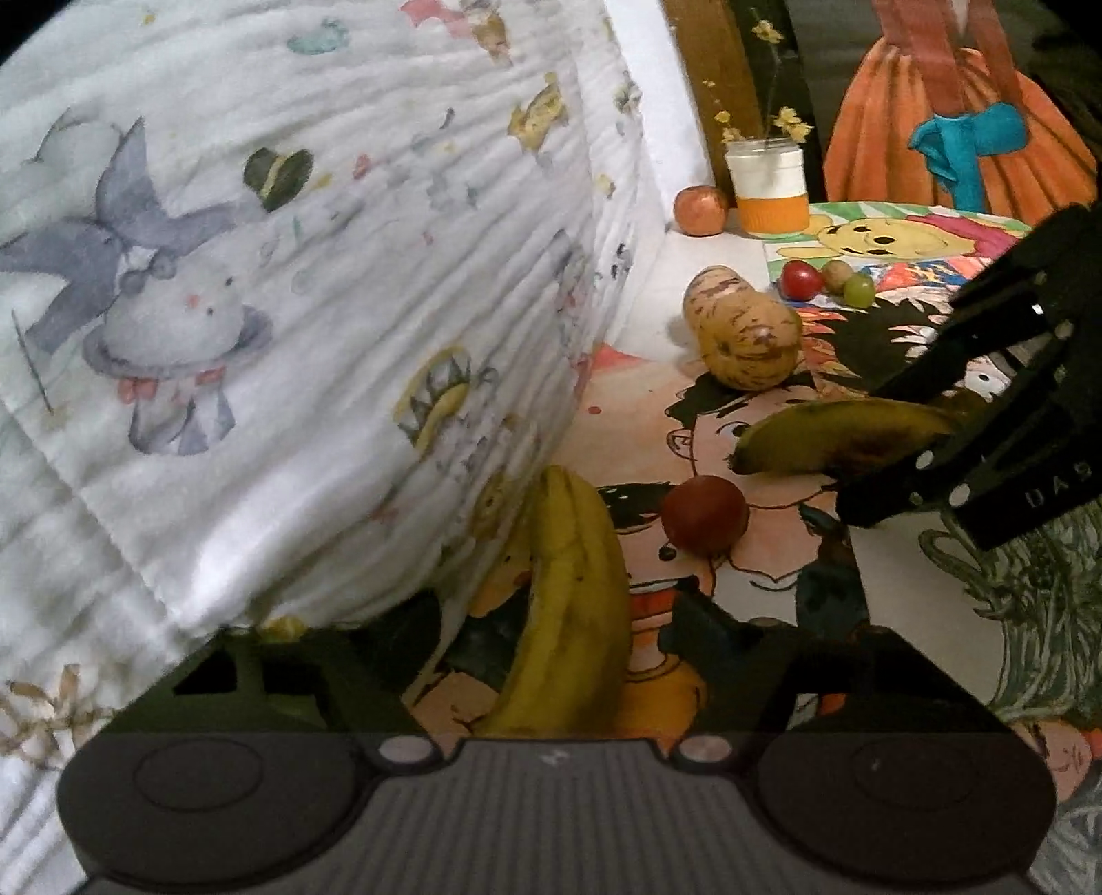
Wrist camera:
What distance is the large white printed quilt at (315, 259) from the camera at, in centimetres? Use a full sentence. In camera coordinates, the large white printed quilt at (315, 259) has a depth of 9.3 centimetres.
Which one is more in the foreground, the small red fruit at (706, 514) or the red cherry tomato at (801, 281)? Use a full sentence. Between the small red fruit at (706, 514) and the red cherry tomato at (801, 281), the lens is nearest to the small red fruit.
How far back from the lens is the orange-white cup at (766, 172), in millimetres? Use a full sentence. Measured from the camera, the orange-white cup at (766, 172) is 422 millimetres away.
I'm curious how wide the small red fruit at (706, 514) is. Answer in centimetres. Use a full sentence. The small red fruit at (706, 514) is approximately 3.2 centimetres in width.
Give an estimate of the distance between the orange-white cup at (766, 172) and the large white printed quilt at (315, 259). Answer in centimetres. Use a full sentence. Measured in 3D, the distance from the orange-white cup at (766, 172) to the large white printed quilt at (315, 259) is 49.8 centimetres.
